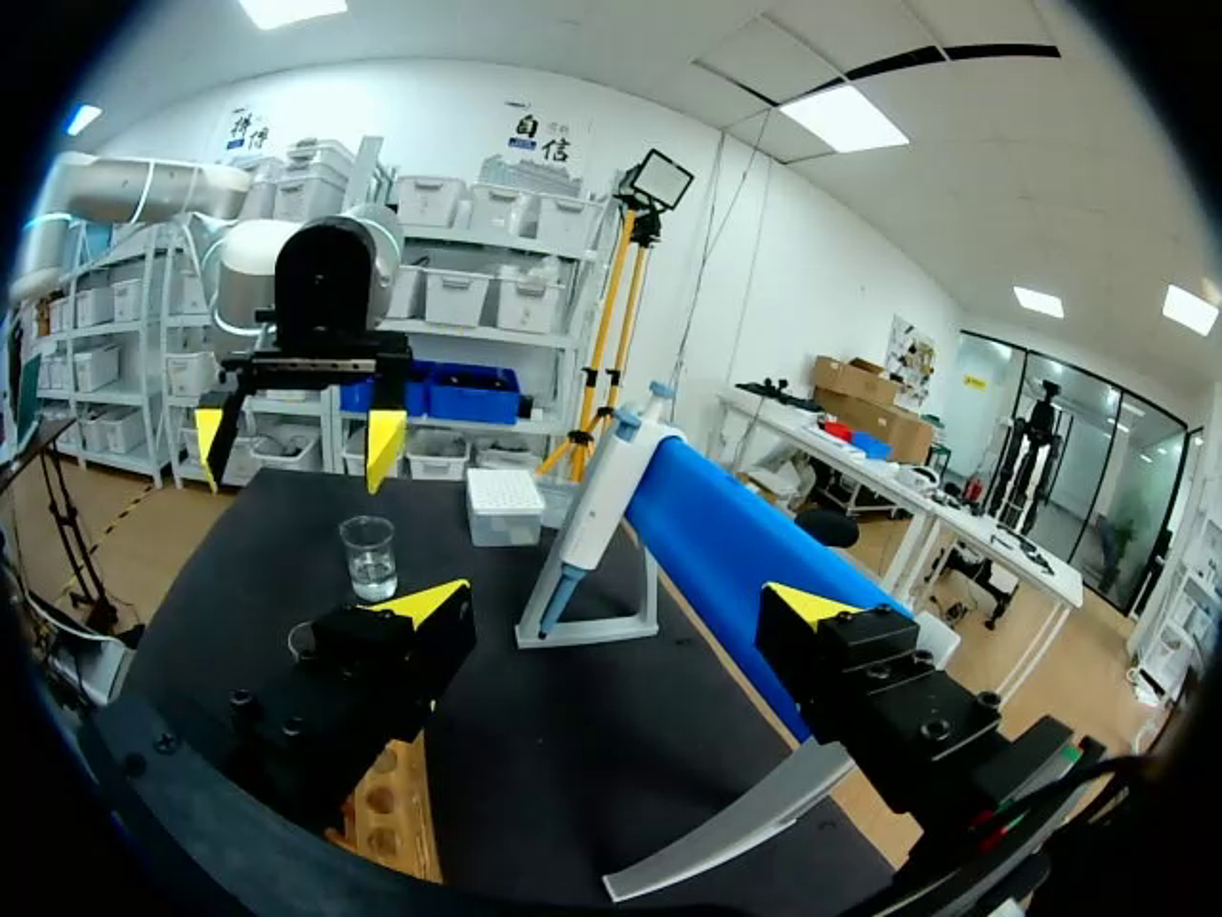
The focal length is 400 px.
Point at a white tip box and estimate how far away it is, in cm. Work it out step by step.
Position in the image: (505, 509)
Edge pixels: (466, 507), (545, 507)
Size in the image = 545 - 466 = 79 px
Real size ~ 11.2 cm
Distance from the camera = focal length * real size / size in the image = 400 * 11.2 / 79 = 56.7 cm
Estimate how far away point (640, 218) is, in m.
1.680
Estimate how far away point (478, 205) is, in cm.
146.3
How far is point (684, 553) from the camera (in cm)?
22.3
